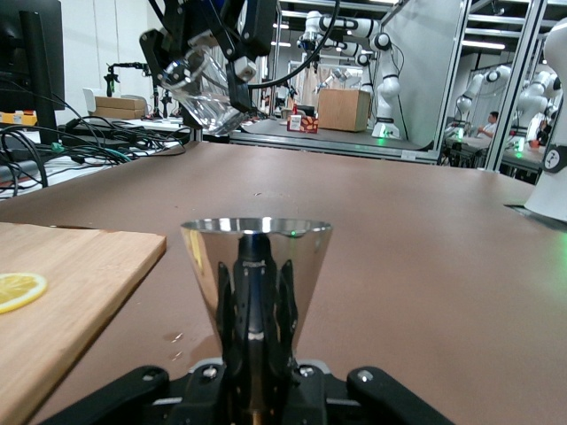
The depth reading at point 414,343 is 28.2 centimetres.
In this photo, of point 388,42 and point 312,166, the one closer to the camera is point 312,166.
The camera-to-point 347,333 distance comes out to 28.5 centimetres.
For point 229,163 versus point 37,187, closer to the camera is point 37,187.
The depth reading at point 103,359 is 23.2 centimetres.
